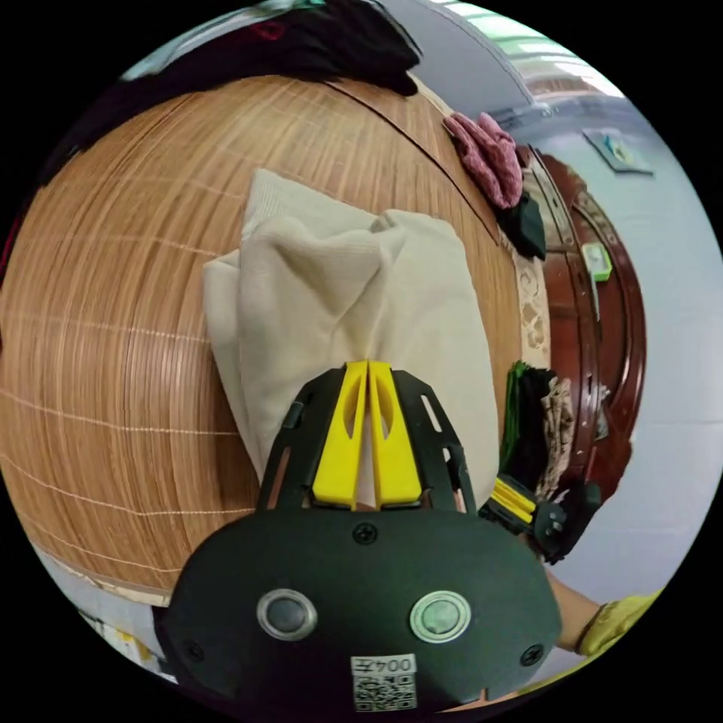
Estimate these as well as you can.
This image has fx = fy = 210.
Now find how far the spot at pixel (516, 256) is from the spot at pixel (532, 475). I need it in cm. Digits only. 89.9
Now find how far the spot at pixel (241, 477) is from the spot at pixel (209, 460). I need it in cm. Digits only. 3.2
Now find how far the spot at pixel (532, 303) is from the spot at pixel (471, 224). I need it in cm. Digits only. 55.6
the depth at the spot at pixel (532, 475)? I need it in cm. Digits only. 46.7
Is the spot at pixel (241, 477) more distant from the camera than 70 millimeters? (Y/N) Y
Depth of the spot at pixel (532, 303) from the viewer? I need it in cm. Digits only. 74.0
